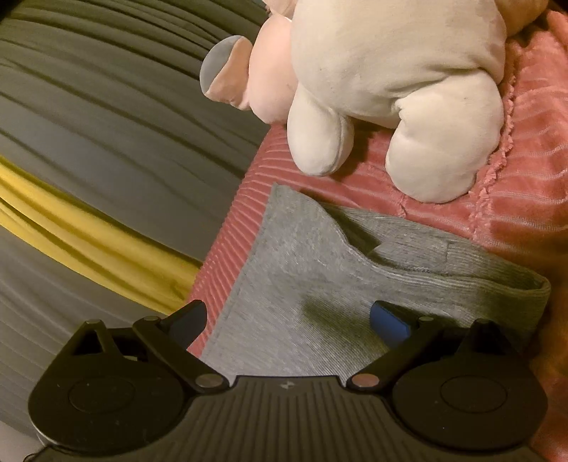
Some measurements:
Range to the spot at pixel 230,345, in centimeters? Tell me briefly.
24.3 centimeters, roughly.
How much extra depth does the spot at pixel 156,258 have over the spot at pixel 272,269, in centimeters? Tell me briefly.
Around 82.6 centimeters, I think.
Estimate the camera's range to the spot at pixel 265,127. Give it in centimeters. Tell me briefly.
Roughly 112.2 centimeters from the viewpoint.
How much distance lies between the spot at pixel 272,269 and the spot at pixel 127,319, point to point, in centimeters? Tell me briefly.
114.9 centimeters or so.
